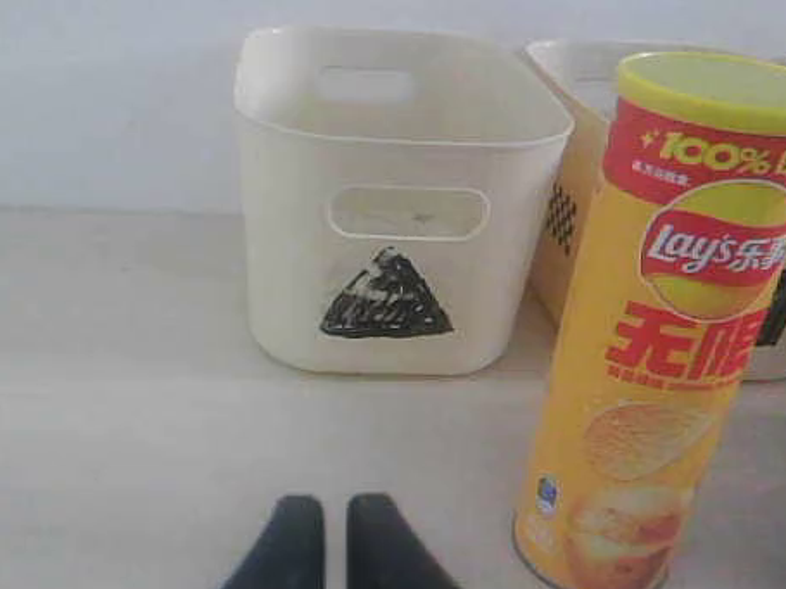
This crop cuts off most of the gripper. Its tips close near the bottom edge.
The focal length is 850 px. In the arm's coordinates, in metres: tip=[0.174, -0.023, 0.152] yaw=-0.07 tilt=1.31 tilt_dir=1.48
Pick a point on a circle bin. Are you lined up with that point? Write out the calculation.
Circle bin: at (401, 151)
Spot straight below the gripper: below the picture
Gap right in the picture: about 0.031 m
Gap up in the picture: about 0.289 m
Picture right, in the arm's axes = (cos(yaw), sin(yaw)) = (cos(-0.07), sin(-0.07)) = (0.998, -0.070)
Picture up, in the arm's axes = (-sin(yaw), cos(yaw)) = (0.070, 0.998)
Move = gap right * picture right + gap up * picture up = 0.031 * (0.998, -0.070) + 0.289 * (0.070, 0.998) = (0.051, 0.286) m
Goal = tip + move = (0.174, -0.023) + (0.051, 0.286) = (0.225, 0.263) m
Distance to move = sqrt(0.051^2 + 0.286^2) = 0.291 m
Lined up (within 0.02 m)? 0.291 >= 0.02, so no
